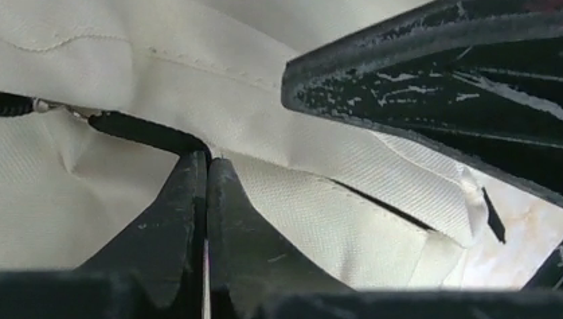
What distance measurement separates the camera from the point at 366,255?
180mm

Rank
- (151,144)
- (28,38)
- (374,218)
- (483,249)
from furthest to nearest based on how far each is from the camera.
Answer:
(483,249)
(374,218)
(151,144)
(28,38)

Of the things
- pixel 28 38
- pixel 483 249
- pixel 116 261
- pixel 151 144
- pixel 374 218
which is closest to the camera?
pixel 116 261

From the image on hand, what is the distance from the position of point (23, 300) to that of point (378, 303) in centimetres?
2.0

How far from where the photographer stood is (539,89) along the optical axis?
105 millimetres

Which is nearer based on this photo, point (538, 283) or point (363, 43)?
point (363, 43)

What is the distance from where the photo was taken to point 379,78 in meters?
0.110

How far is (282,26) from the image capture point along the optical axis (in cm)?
18.0

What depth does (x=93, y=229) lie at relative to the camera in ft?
0.520

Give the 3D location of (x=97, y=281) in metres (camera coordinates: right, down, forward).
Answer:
(-0.011, 0.007, 0.034)

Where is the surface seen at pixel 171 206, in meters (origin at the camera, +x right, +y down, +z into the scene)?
(-0.020, 0.009, 0.106)

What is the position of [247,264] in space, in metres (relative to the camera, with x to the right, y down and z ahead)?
(-0.005, 0.014, 0.082)

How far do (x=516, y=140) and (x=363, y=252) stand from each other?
0.069m

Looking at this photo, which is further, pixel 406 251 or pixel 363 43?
pixel 406 251

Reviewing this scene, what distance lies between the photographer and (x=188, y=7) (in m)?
0.154

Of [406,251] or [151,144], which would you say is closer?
[151,144]

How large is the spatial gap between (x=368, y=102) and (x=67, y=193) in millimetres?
85

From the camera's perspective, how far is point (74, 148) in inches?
5.98

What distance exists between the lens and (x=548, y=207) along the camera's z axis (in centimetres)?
37.6

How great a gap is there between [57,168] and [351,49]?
0.087 metres

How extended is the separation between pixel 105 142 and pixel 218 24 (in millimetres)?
45

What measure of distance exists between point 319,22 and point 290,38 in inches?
0.49

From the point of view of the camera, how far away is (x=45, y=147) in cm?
14.8
